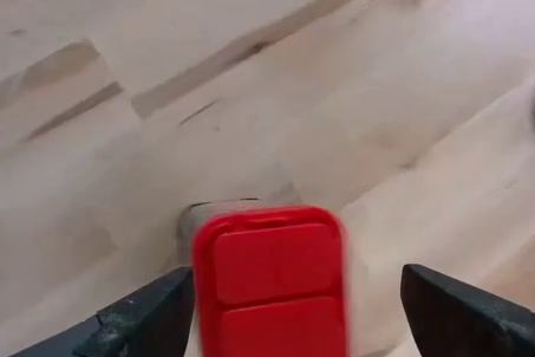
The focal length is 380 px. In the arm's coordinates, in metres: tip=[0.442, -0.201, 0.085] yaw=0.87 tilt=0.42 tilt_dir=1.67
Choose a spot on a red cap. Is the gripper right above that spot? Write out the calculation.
Red cap: pixel (274, 307)
Spot straight below the gripper: (287, 279)
Offset right in the image ≈ -0.004 m
Offset up in the image ≈ -0.007 m
Image right, in the arm's axes = (cos(yaw), sin(yaw)) = (cos(0.87), sin(0.87)) = (0.645, 0.764)
Image up, in the arm's axes = (-sin(yaw), cos(yaw)) = (-0.764, 0.645)
Move = offset right × image right + offset up × image up = -0.004 × (0.645, 0.764) + (-0.007) × (-0.764, 0.645) = (0.003, -0.008) m
New position = tip + move = (0.442, -0.201) + (0.003, -0.008) = (0.445, -0.209) m
Distance to move = √(0.003² + (-0.008)²) = 0.009 m
Lined up (within 0.02 m)? 0.009 < 0.02, so yes
